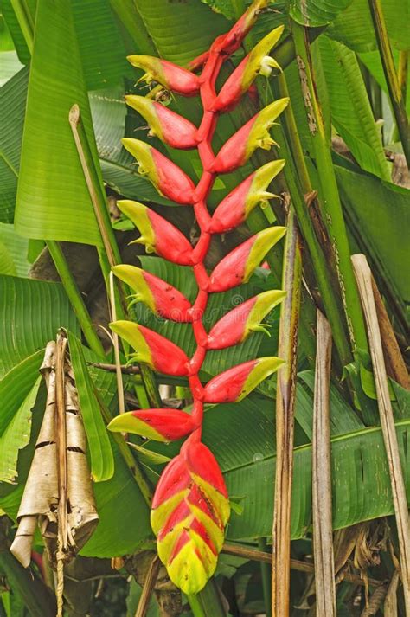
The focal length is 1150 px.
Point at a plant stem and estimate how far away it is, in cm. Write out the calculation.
Position in the image: (330, 193)
Opposite edges: (297, 24), (359, 349)
Size in the image = √((359 − 297)² + (349 − 24)²) = 331 px
Actual size ≈ 47.8 cm
Depth = focal length × actual size / size in the image = 1150 × 47.8 / 331 = 166.1 cm
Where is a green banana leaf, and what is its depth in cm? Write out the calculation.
Position in the image: (91, 415)
Opposite edges: (70, 332), (106, 479)
Size in the image = √((106 − 70)² + (479 − 332)²) = 151 px
Actual size ≈ 20.1 cm
Depth = focal length × actual size / size in the image = 1150 × 20.1 / 151 = 153.1 cm
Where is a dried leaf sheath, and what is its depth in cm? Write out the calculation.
Position in the image: (48, 474)
Opposite edges: (52, 561), (54, 343)
Size in the image = √((54 − 52)² + (561 − 343)²) = 218 px
Actual size ≈ 27.5 cm
Depth = focal length × actual size / size in the image = 1150 × 27.5 / 218 = 145.1 cm
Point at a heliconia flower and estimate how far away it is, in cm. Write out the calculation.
Position in the image: (190, 517)
Opposite edges: (187, 593), (192, 435)
Size in the image = √((192 − 187)² + (593 − 435)²) = 158 px
Actual size ≈ 18.9 cm
Depth = focal length × actual size / size in the image = 1150 × 18.9 / 158 = 137.6 cm
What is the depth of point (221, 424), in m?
1.763
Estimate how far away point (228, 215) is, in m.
1.487
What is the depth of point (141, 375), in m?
1.749
